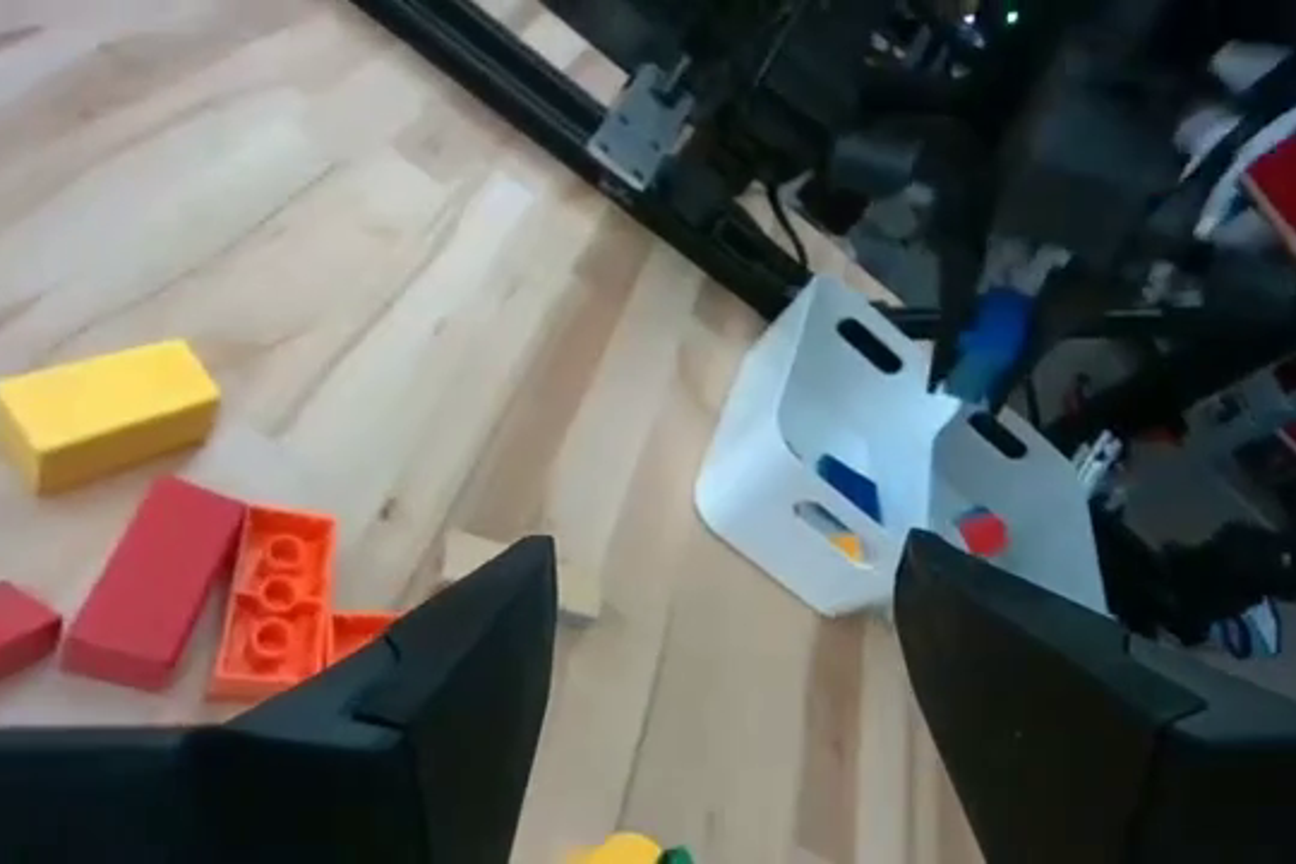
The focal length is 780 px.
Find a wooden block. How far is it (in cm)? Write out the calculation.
Pixel: (111, 409)
Endpoints: (94, 359), (121, 466)
Apparent size = sqrt((121 - 94)^2 + (466 - 359)^2) = 110 px
True size: about 3.8 cm
Depth = focal length * true size / apparent size = 780 * 3.8 / 110 = 26.9 cm
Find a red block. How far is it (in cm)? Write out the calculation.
Pixel: (171, 560)
Endpoints: (108, 562), (199, 611)
Apparent size = sqrt((199 - 108)^2 + (611 - 562)^2) = 103 px
True size: about 3.1 cm
Depth = focal length * true size / apparent size = 780 * 3.1 / 103 = 23.5 cm
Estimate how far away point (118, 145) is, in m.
0.35
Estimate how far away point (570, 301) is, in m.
0.49
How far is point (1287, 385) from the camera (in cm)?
276.6
